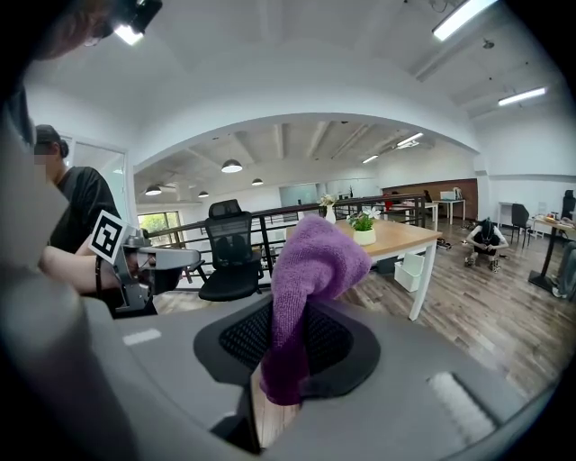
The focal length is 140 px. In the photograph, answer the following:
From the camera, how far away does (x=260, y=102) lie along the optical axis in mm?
1343

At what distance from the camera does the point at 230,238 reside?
1.335 m

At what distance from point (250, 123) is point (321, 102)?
3.176 ft

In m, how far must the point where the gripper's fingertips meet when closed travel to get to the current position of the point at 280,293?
0.013

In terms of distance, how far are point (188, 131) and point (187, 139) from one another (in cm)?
12.4

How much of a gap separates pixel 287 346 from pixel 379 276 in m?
1.890

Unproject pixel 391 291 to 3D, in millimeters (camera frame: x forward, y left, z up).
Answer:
(1188, -1091, -694)

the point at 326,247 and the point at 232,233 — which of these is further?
the point at 232,233

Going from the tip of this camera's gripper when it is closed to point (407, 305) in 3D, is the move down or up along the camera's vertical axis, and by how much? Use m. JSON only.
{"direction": "down", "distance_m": 0.687}

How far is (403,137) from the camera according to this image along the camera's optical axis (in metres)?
3.522

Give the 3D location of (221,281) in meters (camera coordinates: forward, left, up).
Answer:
(1.089, 0.610, -0.484)

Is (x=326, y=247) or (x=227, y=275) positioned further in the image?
(x=227, y=275)

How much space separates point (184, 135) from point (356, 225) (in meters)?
2.312

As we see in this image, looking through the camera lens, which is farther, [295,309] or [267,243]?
[267,243]

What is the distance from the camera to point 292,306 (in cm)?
8.9

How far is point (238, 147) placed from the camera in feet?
15.127

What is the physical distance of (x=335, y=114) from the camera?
1436mm

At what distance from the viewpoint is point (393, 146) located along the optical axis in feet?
12.918

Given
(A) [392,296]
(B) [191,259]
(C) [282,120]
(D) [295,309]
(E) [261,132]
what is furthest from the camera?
(E) [261,132]

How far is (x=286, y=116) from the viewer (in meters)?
1.430

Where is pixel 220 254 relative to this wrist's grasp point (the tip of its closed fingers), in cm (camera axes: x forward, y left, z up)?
(121.6, 73.3, -23.3)

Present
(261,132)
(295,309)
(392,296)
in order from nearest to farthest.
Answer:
(295,309) → (392,296) → (261,132)

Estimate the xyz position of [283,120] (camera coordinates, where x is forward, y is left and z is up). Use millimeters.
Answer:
(1499, 93, 1399)

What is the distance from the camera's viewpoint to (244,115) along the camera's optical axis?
1.370 metres

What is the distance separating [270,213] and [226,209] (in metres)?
0.533

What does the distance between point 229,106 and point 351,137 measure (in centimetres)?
500.4

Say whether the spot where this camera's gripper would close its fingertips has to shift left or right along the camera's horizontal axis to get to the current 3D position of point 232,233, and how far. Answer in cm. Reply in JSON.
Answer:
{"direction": "left", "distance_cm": 58.8}
